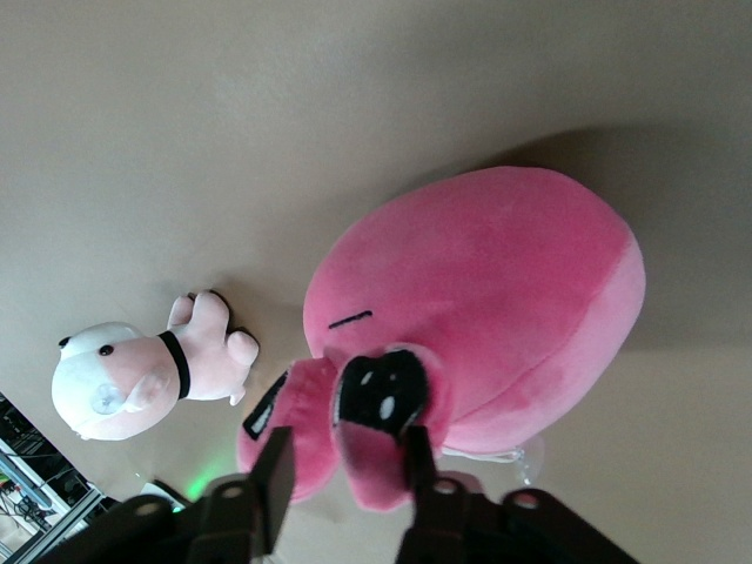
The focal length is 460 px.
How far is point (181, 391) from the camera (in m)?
0.46
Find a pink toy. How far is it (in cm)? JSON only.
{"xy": [468, 310], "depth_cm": 17.3}
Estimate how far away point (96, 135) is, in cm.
44.0
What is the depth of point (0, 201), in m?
0.63
